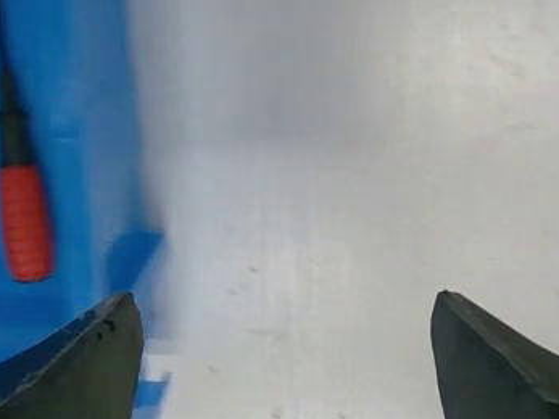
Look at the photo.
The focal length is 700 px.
distance camera the surface at column 41, row 107
[cm]
About 32.1 cm
Depth estimate for the surface at column 68, row 155, please. [cm]
About 21.4 cm
Give the depth of the surface at column 488, row 108 relative to the camera. [cm]
About 31.3 cm
Which one's nearer, the surface at column 232, row 37 or the surface at column 311, row 352?
The surface at column 232, row 37
what is distance of the surface at column 210, row 410 to the camera
[cm]
About 37.4 cm
In this picture, how far from the camera is the surface at column 281, row 82? [cm]
About 31.3 cm
